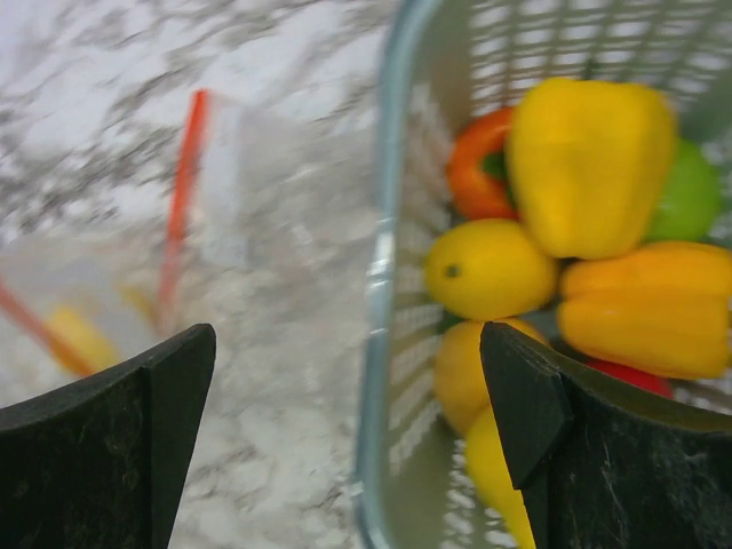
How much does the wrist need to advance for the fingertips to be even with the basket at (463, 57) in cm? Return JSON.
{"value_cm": 15.3}
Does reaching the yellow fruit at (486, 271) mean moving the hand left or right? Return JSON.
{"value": "right"}
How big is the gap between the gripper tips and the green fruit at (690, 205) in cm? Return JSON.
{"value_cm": 21.5}
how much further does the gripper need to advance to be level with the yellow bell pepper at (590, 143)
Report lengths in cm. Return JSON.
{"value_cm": 10.1}
